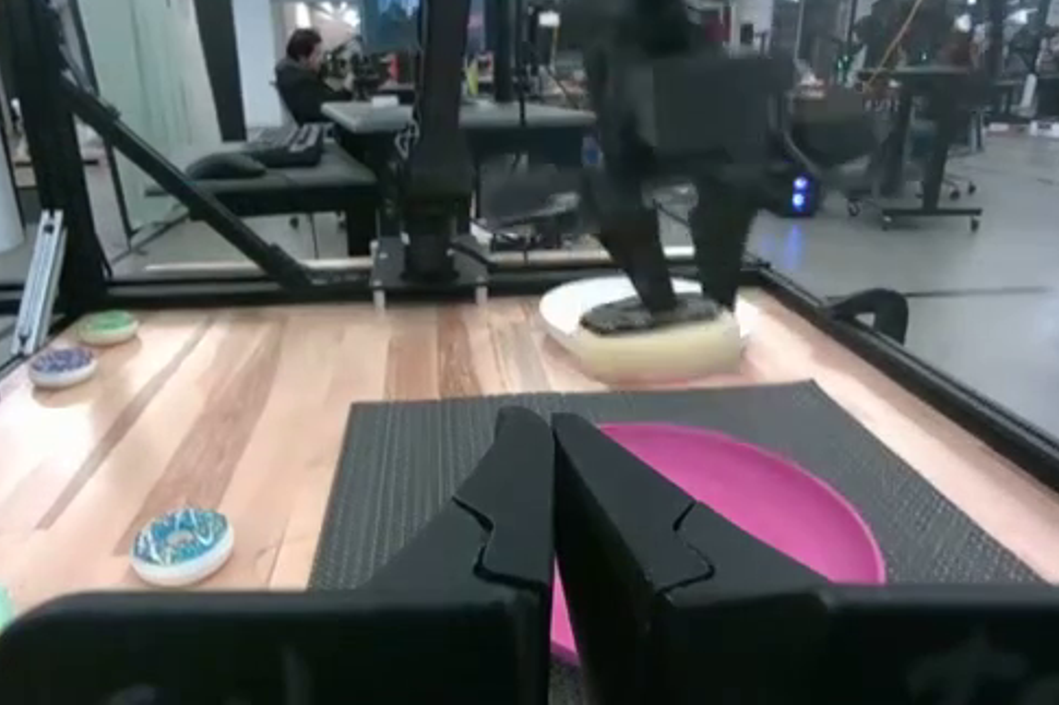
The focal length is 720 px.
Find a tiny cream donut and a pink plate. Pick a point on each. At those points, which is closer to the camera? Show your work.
Tiny cream donut: pixel (184, 542), depth ≈ 35.5 cm
Pink plate: pixel (743, 479), depth ≈ 40.1 cm
Depths: 35.5 < 40.1
Answer: tiny cream donut
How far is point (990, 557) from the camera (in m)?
0.356
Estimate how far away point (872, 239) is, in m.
3.673
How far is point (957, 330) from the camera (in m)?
2.625
